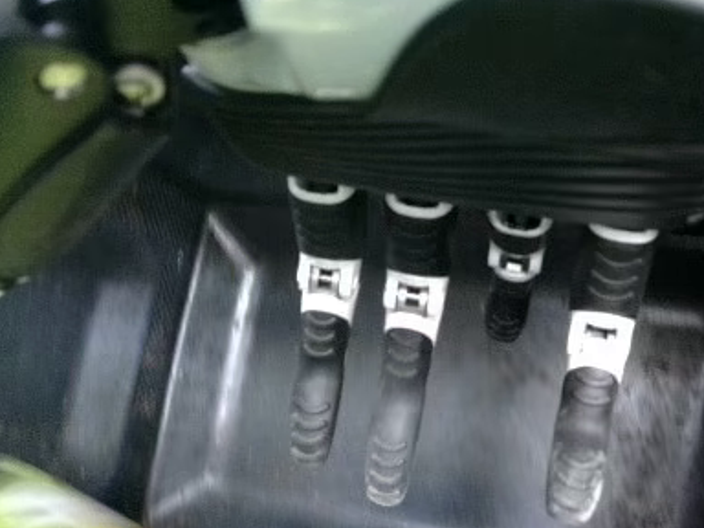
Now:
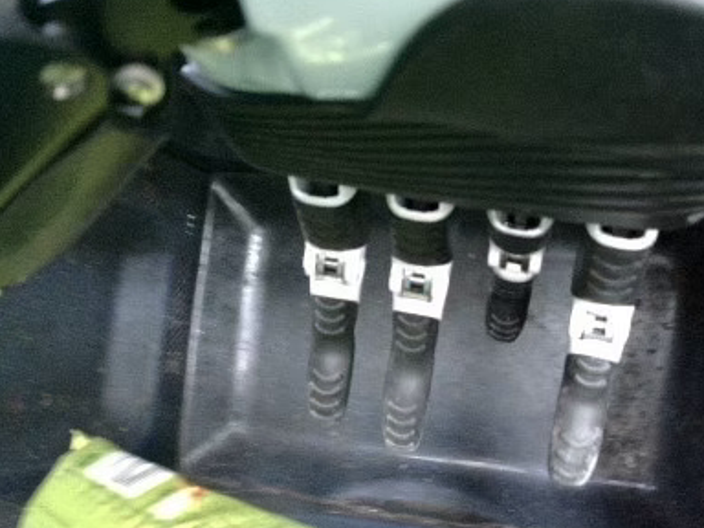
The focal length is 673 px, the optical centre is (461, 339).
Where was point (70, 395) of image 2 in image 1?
[25, 425]
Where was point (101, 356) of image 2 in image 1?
[65, 387]
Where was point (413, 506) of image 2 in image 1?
out of view
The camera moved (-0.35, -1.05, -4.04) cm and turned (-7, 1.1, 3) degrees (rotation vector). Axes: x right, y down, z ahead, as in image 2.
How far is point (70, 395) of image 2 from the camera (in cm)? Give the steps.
Match in image 1: (25, 425)
Lens distortion: too large to triangulate
Depth ≈ 30.0 cm
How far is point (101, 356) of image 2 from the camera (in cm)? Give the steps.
Match in image 1: (65, 387)
Lens distortion: too large to triangulate
Depth ≈ 32.1 cm
